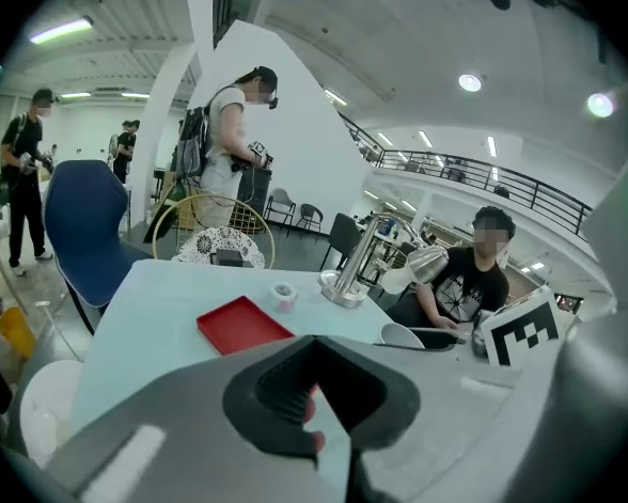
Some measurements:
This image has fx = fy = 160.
Operator: Tell me the distance from the viewpoint to the tray at pixel <244, 326>.
Robot: 0.8 ft
Operator: What depth does the camera see point <284, 194> at?
Robot: 9.2 ft
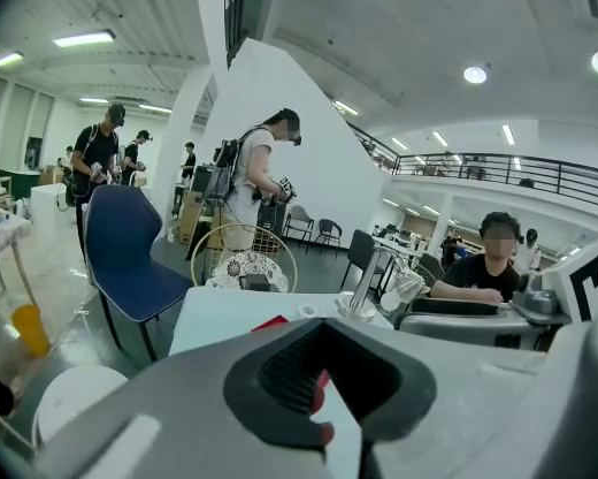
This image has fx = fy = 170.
Operator: Tell me the distance from the viewpoint to point <232, 96>.
Robot: 7.6 ft
Operator: What depth does the camera see point <368, 202> at?
Robot: 12.0 ft
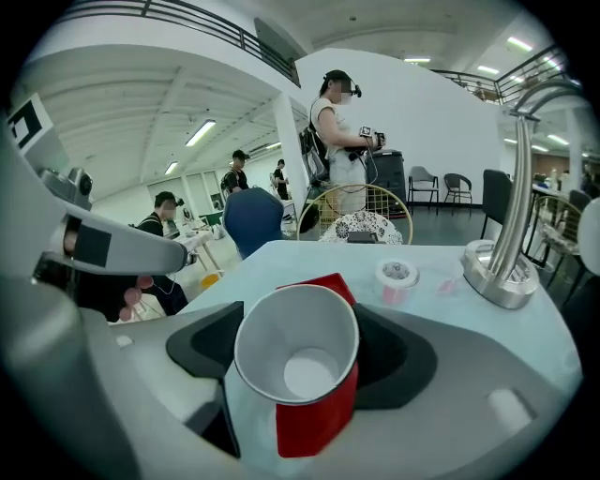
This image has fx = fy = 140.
Operator: Tell me the distance from the viewpoint to point <412, 205>.
Robot: 6.5 ft
Operator: What depth does the camera see point <221, 235> at?
Robot: 12.4 ft
